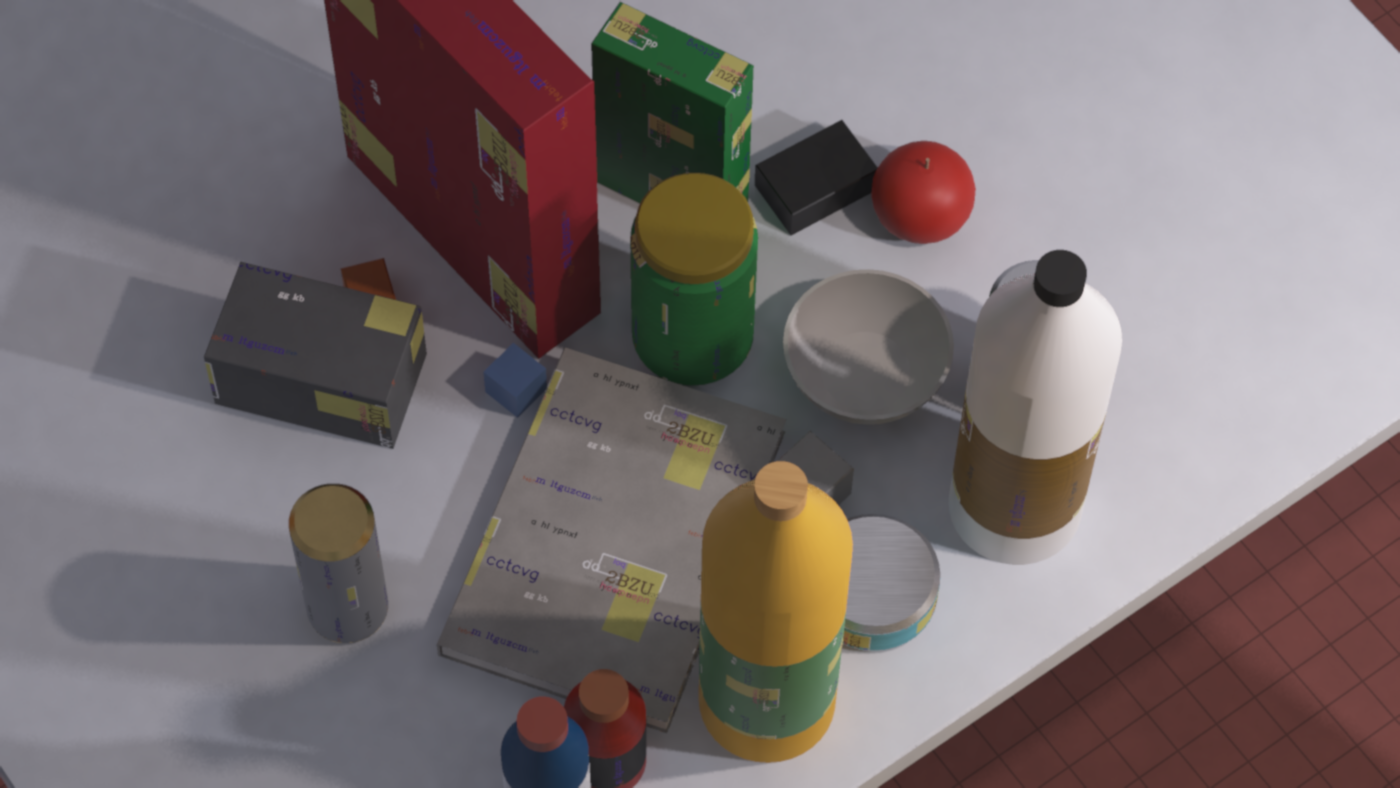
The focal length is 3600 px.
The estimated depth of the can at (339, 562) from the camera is 2.21 m.
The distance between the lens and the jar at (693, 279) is 2.28 m.
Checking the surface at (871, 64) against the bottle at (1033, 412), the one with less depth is the bottle at (1033, 412).
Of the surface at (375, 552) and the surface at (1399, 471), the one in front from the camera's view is the surface at (375, 552).
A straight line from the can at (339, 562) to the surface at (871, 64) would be 0.58 m long.
